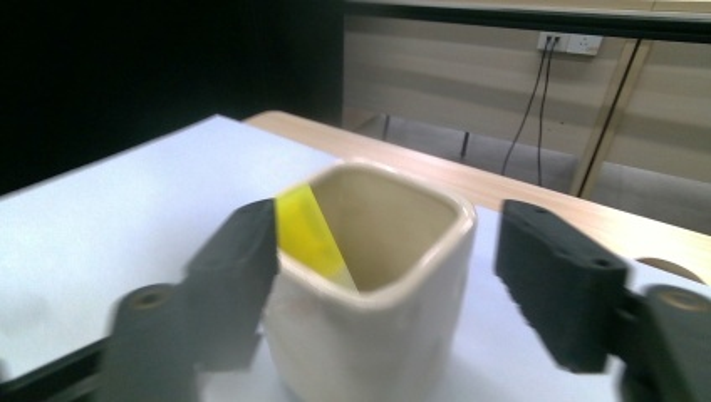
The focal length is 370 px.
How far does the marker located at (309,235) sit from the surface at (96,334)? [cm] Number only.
18.2
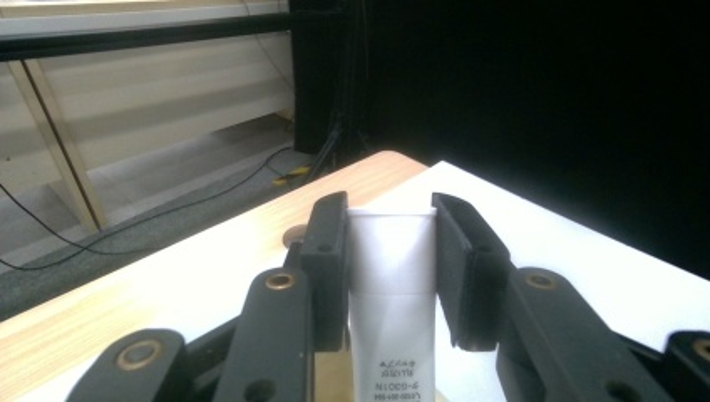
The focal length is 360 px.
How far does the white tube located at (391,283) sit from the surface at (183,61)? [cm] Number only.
145.1
